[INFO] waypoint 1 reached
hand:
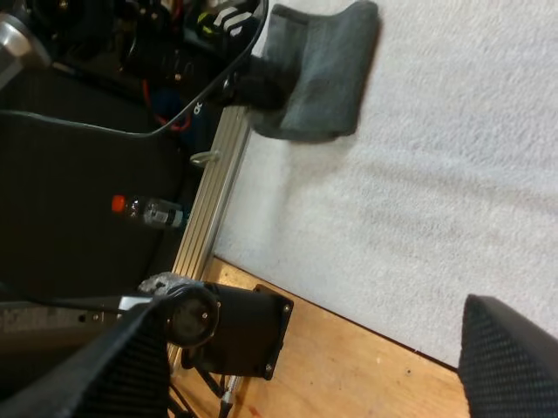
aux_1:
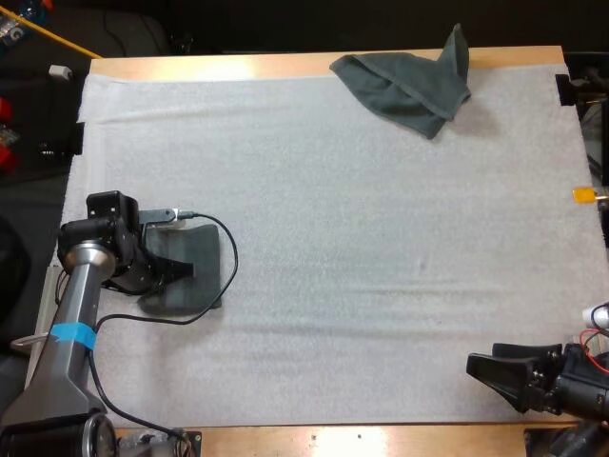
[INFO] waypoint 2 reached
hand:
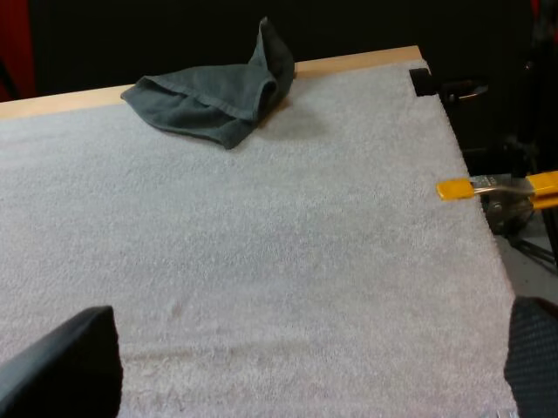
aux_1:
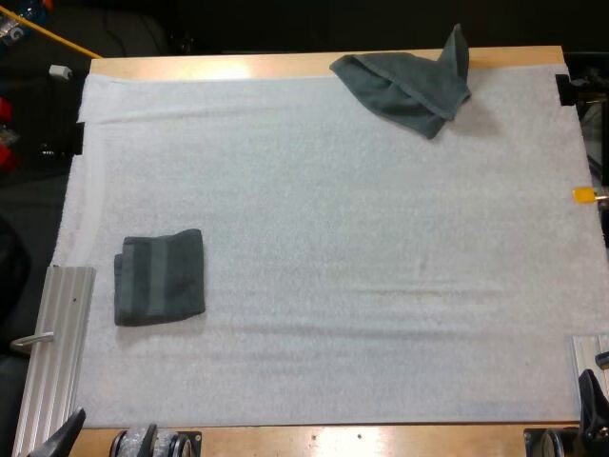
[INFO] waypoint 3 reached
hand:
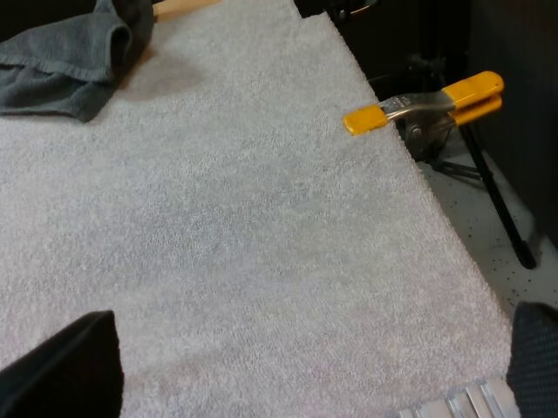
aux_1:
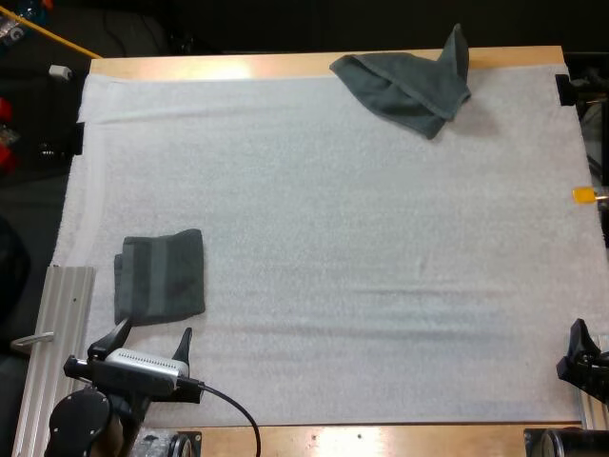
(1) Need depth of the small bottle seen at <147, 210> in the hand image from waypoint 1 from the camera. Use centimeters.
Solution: 132.4
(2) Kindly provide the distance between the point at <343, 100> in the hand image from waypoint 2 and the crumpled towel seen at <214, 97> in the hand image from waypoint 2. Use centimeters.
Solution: 16.9
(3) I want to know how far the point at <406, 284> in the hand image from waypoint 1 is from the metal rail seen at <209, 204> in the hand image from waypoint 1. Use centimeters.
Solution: 38.8
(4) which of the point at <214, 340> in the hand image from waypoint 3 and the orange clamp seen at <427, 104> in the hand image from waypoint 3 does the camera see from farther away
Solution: orange clamp seen at <427, 104> in the hand image from waypoint 3
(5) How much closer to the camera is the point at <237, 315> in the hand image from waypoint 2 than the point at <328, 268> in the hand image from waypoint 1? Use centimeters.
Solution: 7.8
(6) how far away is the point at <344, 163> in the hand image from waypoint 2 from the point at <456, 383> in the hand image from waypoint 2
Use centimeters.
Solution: 28.0
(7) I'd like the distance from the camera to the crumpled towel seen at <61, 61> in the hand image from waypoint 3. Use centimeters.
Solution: 55.7
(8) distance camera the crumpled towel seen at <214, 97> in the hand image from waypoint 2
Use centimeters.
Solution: 70.0
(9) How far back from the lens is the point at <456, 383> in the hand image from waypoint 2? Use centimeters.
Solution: 40.7
